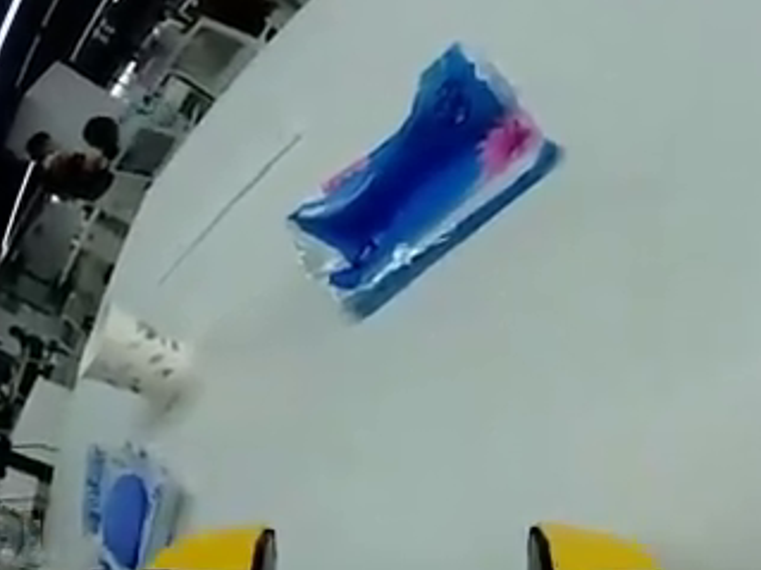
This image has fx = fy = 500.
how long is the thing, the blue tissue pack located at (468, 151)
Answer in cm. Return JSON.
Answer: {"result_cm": 13.4}
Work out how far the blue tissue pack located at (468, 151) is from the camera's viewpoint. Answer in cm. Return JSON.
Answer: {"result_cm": 23.4}
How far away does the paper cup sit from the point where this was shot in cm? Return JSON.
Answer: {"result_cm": 35.1}
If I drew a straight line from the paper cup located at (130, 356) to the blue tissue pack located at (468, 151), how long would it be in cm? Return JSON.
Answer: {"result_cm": 28.9}
